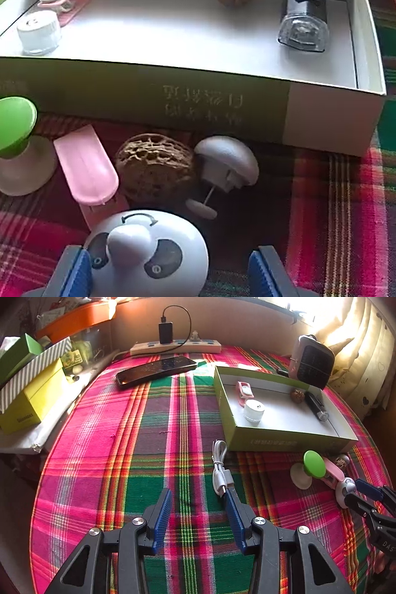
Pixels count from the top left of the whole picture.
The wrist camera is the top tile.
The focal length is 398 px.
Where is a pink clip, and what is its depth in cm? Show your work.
Position in the image: (87, 170)
Opposite edges: (68, 186), (113, 164)
Span in the image = √((113 - 68)² + (186 - 164)²) = 50 px
Physical span ≈ 1.8 cm
Distance = focal length · physical span / span in the image = 398 · 1.8 / 50 = 14.3 cm
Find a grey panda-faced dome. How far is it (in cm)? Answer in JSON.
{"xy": [150, 285], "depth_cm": 11.2}
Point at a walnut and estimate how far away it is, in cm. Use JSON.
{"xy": [155, 167], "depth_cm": 13.6}
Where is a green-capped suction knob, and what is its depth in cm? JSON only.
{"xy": [5, 120], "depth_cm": 15.6}
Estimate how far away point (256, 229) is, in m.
0.143
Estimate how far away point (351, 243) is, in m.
0.133
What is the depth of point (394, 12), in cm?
23.1
